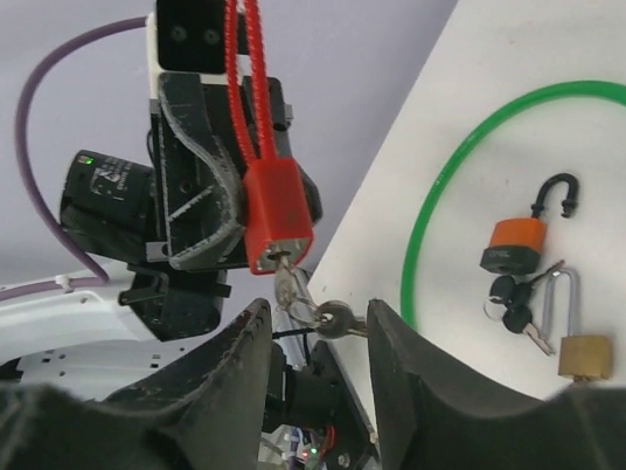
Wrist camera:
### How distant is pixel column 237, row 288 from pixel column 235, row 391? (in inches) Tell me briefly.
They're about 29.0 inches apart.

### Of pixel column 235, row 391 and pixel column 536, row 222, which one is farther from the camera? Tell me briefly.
I think pixel column 536, row 222.

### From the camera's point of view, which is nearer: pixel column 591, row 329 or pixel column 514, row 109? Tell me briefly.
Going with pixel column 591, row 329.

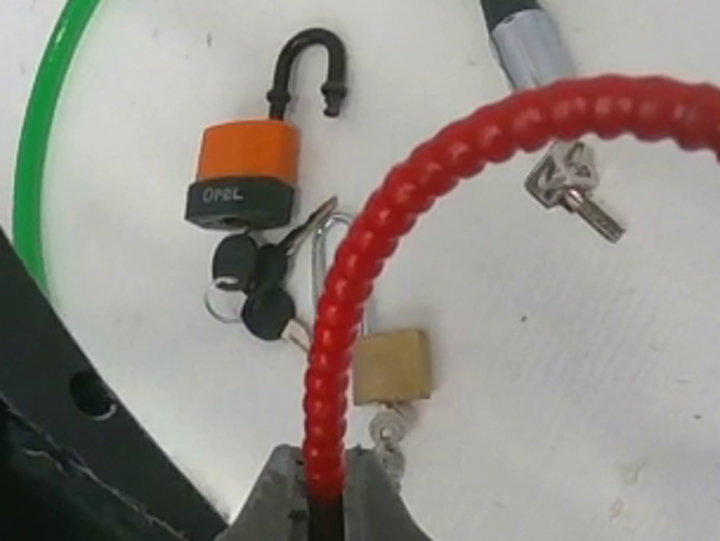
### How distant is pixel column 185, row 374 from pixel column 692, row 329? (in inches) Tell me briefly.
They're about 8.4 inches apart.

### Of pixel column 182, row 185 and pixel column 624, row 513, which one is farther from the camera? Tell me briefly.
I think pixel column 182, row 185.

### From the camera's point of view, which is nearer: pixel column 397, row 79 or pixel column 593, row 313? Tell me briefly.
Going with pixel column 593, row 313.

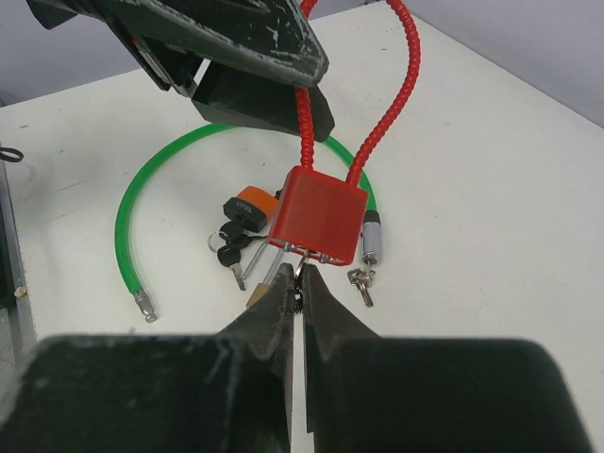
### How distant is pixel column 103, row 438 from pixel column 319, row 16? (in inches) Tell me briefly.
They're about 33.2 inches apart.

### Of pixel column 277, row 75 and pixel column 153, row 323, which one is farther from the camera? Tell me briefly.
I think pixel column 153, row 323.

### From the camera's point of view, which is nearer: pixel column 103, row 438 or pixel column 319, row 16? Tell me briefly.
Going with pixel column 103, row 438.

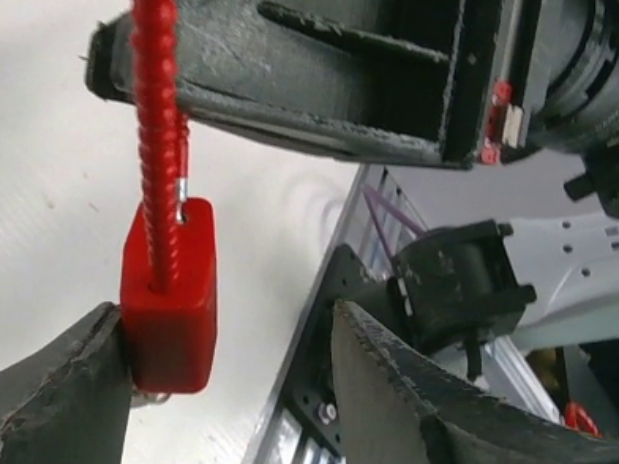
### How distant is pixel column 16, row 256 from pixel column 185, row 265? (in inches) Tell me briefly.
They're about 8.1 inches apart.

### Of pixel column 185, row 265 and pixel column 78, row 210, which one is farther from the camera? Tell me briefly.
I think pixel column 78, row 210.

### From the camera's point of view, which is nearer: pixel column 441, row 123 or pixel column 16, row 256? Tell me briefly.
Going with pixel column 441, row 123.

